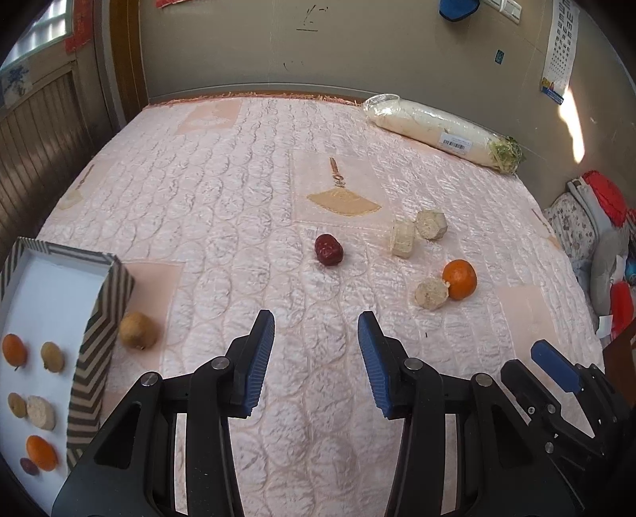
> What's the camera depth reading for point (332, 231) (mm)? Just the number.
220
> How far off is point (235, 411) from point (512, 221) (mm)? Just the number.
401
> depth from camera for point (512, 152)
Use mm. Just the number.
312
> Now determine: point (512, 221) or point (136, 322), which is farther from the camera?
point (512, 221)
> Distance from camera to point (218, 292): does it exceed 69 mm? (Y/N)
Y
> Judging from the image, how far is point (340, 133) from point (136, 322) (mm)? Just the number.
353
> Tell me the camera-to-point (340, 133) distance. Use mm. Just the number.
339
